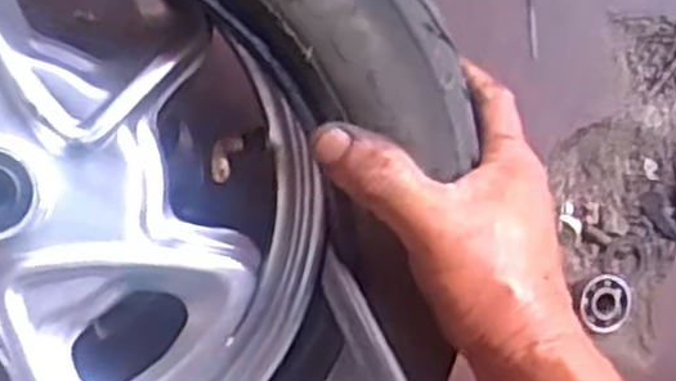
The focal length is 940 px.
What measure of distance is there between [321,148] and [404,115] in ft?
0.117

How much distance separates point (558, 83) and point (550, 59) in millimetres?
13

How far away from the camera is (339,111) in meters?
0.375

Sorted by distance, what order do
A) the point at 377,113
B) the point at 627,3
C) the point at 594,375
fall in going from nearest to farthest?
the point at 594,375
the point at 377,113
the point at 627,3

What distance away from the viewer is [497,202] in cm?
36.3

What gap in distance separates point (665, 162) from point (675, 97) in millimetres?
38

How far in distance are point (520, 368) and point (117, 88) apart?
7.77 inches

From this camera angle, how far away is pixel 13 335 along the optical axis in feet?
1.266

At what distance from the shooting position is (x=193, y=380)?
40.7cm

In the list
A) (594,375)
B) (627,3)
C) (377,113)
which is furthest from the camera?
(627,3)

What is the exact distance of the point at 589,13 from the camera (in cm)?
51.4

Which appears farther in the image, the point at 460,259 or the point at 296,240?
the point at 296,240

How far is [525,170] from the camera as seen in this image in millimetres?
379

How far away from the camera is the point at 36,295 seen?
0.386m

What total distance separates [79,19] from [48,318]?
6.03 inches

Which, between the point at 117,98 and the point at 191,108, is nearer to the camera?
the point at 117,98

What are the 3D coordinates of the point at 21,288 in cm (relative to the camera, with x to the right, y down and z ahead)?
(-12.9, 4.0, 38.2)

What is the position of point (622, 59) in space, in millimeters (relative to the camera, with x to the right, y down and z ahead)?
(159, -73, 521)

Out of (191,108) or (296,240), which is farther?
(191,108)

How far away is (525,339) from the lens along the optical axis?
345 millimetres

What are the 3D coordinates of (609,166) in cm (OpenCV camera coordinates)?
(15.5, -1.4, 53.2)

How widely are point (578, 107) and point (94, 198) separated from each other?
0.268 metres

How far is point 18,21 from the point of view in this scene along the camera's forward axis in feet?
1.279
